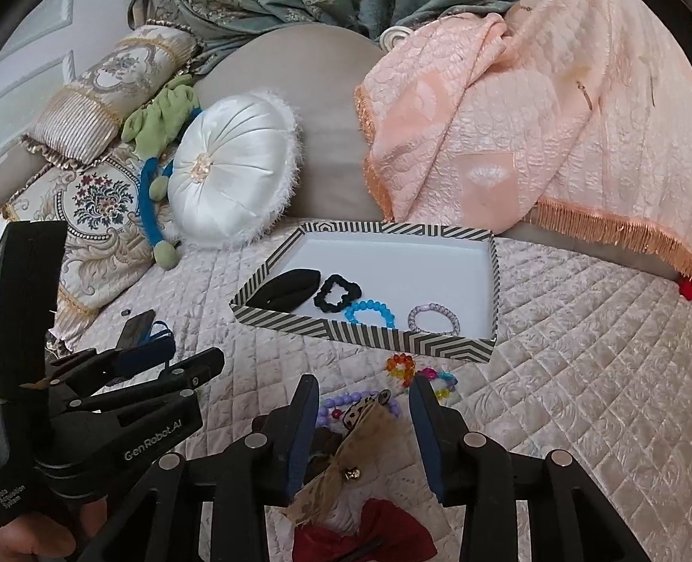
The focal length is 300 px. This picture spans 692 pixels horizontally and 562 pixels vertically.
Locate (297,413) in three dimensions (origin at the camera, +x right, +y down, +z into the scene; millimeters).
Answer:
(-16, 43, 89)

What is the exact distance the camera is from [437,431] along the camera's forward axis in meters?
0.078

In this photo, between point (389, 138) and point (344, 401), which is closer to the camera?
point (344, 401)

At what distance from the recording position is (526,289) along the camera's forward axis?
0.353 m

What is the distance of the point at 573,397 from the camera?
0.212 metres

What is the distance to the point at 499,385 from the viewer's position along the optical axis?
0.820ft

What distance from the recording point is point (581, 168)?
32.4cm

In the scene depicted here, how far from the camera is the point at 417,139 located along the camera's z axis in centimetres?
45.1

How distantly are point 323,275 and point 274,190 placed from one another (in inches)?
8.92

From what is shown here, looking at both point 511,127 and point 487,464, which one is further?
point 511,127

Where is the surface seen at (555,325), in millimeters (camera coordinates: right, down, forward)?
(254, 48, 291)

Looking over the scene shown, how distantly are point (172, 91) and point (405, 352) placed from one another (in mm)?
986

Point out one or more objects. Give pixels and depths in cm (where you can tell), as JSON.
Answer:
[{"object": "small bell", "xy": [354, 473], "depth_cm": 19.6}, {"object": "lilac bead string", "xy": [339, 401]}, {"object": "red bow clip", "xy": [362, 547], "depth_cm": 13.8}]

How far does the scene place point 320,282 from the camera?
433mm

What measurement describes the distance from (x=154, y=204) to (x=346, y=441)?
75.5 centimetres

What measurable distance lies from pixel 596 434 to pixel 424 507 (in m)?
0.177

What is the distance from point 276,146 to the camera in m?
0.538

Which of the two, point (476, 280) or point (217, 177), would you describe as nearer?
point (476, 280)
